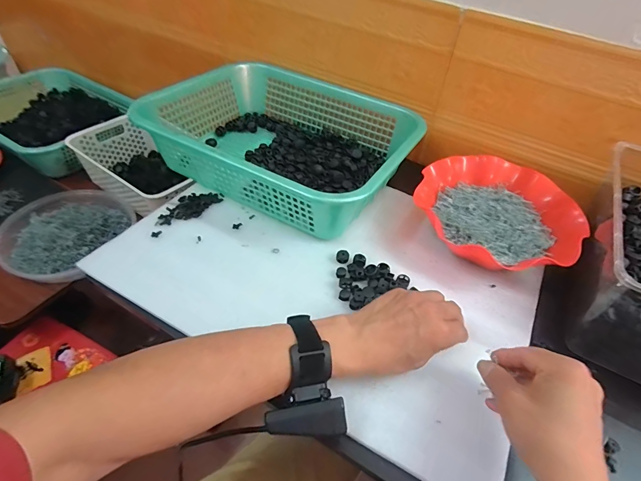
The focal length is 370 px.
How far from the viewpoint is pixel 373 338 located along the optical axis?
351 mm

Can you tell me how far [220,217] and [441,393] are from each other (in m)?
0.369

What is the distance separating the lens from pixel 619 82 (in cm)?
47.5

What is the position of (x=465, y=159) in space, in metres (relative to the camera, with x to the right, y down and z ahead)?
(0.233, -0.130, 0.585)

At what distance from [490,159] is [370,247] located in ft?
0.858

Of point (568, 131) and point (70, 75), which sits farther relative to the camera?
point (70, 75)

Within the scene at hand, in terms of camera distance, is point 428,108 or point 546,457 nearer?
point 546,457

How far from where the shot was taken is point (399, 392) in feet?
1.240

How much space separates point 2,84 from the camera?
1059mm

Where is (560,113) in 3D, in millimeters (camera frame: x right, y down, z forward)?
(355, -188, 530)

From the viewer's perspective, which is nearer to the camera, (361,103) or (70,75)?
(361,103)

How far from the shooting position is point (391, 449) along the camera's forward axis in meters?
0.346

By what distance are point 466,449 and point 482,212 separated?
0.326 m

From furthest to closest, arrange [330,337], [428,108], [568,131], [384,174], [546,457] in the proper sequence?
[428,108] → [568,131] → [384,174] → [330,337] → [546,457]

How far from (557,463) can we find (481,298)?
0.238 metres

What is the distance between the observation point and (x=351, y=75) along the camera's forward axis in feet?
2.222

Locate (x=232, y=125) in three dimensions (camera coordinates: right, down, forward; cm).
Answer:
(-16.6, -21.8, 72.0)

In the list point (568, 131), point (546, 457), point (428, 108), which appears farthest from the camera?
point (428, 108)

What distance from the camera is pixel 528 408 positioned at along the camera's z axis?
0.278m

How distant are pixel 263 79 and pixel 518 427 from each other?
0.693 m

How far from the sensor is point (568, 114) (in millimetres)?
525

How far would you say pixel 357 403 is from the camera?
36.8 cm

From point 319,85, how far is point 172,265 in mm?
417
